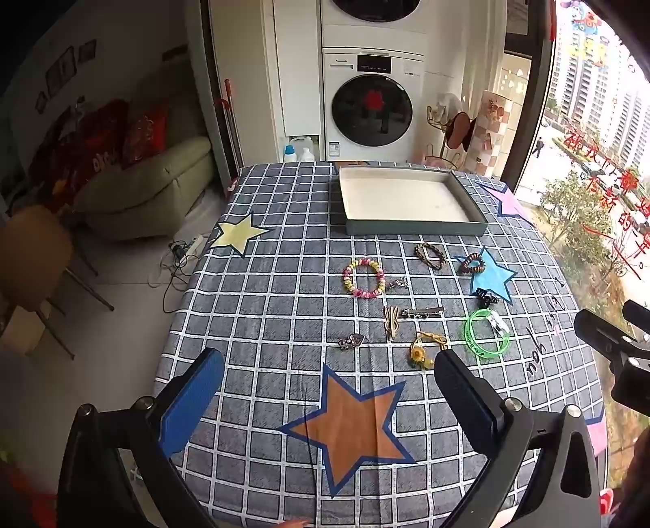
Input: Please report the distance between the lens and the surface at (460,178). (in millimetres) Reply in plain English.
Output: Around 590 millimeters.
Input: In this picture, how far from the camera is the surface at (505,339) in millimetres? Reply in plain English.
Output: 306 millimeters or so.
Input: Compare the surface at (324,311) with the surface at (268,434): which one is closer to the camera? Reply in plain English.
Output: That's the surface at (268,434).
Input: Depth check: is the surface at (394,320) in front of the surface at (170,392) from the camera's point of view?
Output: No.
